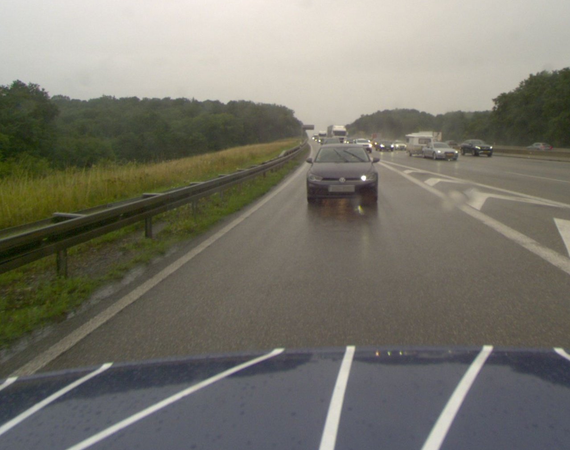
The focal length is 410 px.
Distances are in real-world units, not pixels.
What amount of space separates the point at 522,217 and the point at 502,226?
3.99ft

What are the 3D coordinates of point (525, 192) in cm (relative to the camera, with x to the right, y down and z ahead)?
(727, -89, 1127)

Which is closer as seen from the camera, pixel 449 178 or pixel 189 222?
pixel 189 222

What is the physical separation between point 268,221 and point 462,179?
9593 mm

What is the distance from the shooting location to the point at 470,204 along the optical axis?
9.40m

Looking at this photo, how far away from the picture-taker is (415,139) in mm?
35292

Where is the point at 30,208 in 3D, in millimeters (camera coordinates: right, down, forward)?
(-5147, -465, 9546)

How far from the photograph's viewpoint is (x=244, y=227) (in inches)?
330

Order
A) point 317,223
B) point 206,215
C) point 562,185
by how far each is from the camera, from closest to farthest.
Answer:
point 317,223
point 206,215
point 562,185

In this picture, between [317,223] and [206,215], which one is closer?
[317,223]

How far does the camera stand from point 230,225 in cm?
854

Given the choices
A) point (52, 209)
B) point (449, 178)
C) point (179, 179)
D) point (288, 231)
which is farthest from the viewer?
point (179, 179)

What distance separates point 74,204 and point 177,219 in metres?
4.03

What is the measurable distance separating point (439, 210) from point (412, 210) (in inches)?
25.1

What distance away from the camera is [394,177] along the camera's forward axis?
54.1 ft

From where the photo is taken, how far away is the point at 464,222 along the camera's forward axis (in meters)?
7.59

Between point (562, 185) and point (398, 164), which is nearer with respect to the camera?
point (562, 185)

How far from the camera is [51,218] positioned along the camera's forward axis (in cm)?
979

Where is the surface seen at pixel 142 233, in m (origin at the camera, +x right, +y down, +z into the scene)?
(-2.19, 0.07, 7.15)

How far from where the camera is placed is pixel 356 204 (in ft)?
33.5

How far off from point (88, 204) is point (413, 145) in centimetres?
3035

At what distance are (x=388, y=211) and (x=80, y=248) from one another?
633 cm

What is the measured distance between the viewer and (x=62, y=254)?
4757 mm
